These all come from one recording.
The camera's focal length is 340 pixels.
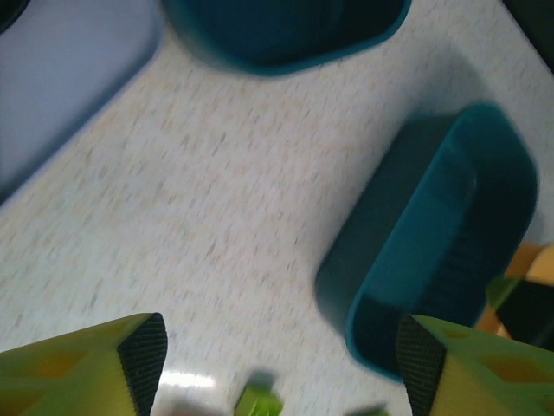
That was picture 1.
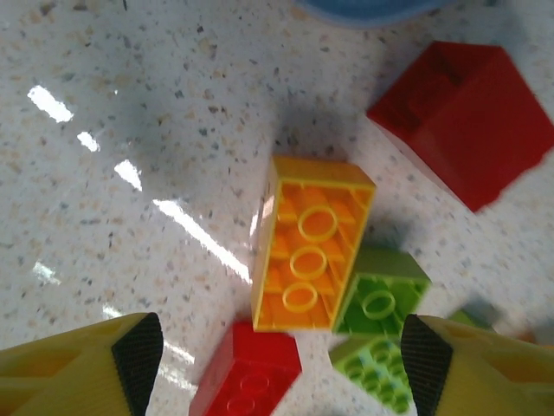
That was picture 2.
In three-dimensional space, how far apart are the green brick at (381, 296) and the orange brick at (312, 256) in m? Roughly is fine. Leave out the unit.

0.04

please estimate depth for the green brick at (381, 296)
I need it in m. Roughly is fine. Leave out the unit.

0.13

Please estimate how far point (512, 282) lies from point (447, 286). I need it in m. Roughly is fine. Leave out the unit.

0.04

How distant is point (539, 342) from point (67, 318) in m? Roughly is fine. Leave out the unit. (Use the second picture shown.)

0.25

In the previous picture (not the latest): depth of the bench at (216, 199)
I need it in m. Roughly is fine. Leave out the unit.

0.25

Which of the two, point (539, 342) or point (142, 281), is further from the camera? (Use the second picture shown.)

point (539, 342)

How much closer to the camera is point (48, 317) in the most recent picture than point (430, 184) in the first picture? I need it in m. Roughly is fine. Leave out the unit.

0.21

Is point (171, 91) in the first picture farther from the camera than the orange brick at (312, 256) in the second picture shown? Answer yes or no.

yes

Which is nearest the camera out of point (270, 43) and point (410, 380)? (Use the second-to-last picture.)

point (410, 380)

